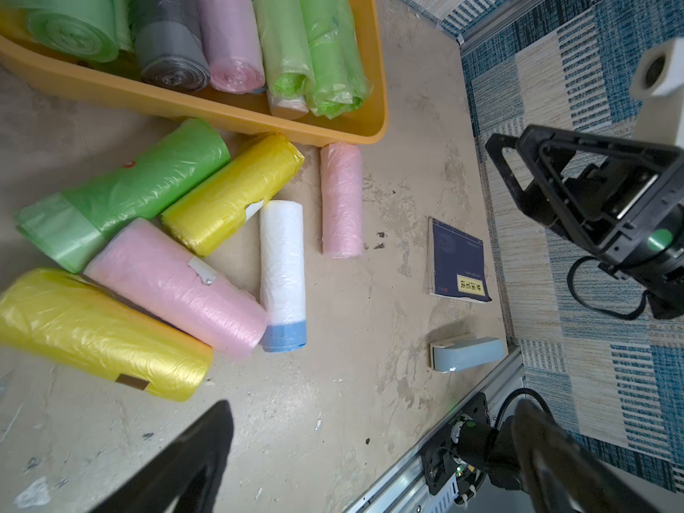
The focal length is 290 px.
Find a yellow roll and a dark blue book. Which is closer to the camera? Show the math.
Yellow roll: pixel (55, 317), depth: about 18.1 cm
Dark blue book: pixel (455, 249), depth: about 55.1 cm
Compare the depths: 18.1 < 55.1
Closer: yellow roll
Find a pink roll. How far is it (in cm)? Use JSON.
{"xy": [146, 267], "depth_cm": 20.9}
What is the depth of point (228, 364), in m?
0.280
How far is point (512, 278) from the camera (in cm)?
70.9
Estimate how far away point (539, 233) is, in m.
0.652
